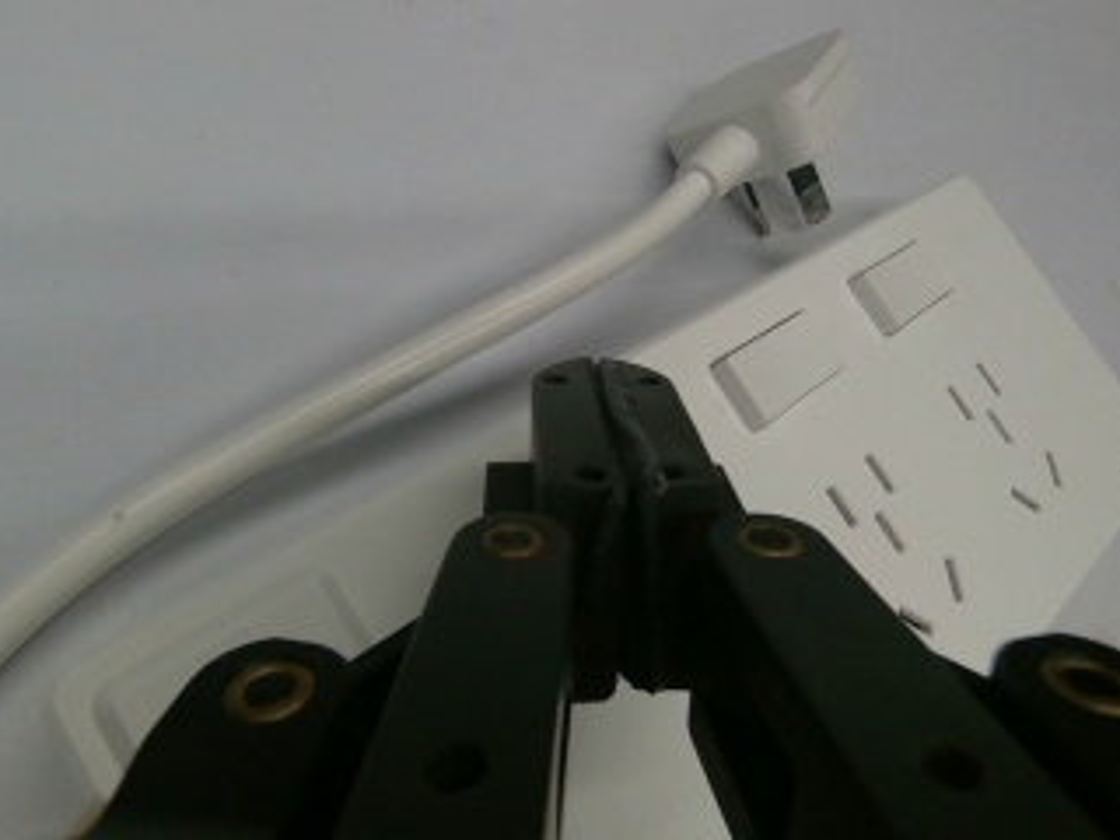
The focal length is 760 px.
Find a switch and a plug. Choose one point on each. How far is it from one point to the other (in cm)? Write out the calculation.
Switch: pixel (775, 369), depth ≈ 13.5 cm
Plug: pixel (785, 96), depth ≈ 15.0 cm
Offset across the image ≈ 5.6 cm
Depth offset = 15.0 - 13.5 = 1.5 cm
Total distance = √(offset across the image² + depth offset²) = √(5.6² + 1.5²) = 5.8 cm
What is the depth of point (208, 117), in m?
0.139
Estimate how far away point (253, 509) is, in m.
0.120
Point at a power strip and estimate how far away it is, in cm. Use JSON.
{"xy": [915, 414], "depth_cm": 14.7}
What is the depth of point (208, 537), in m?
0.116
